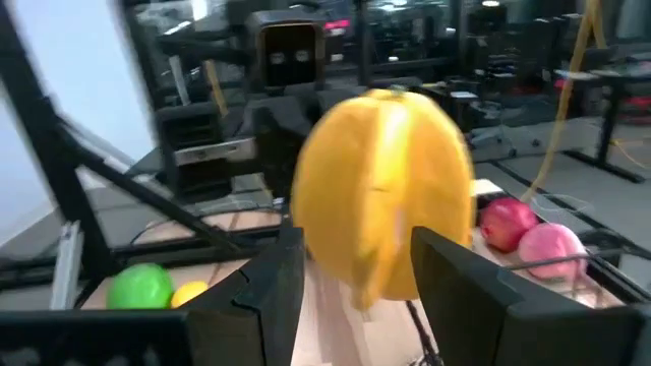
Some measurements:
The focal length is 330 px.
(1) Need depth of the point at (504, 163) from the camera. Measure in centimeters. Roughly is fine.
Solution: about 293 centimeters
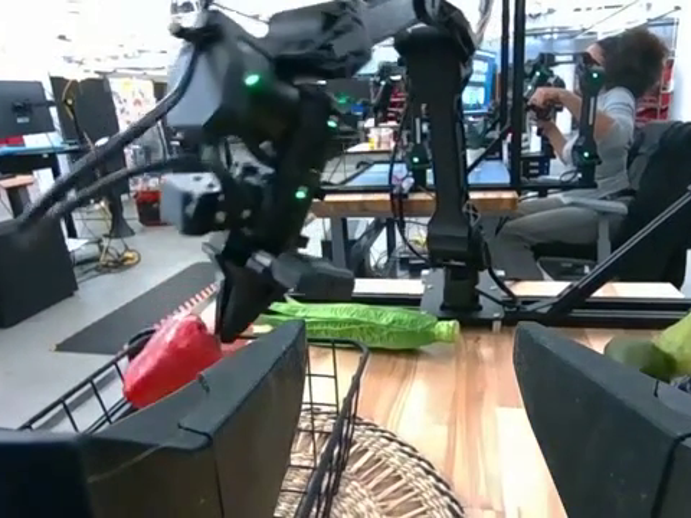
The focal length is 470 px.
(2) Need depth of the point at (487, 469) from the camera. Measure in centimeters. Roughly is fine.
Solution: about 42 centimeters
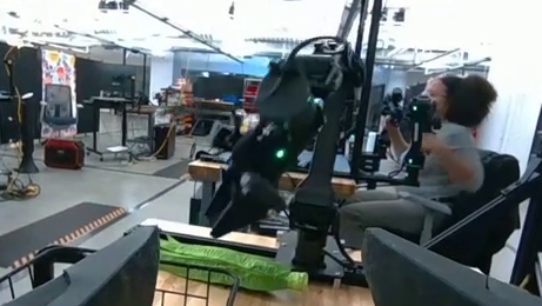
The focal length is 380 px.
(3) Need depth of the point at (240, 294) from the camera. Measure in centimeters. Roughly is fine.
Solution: about 61 centimeters
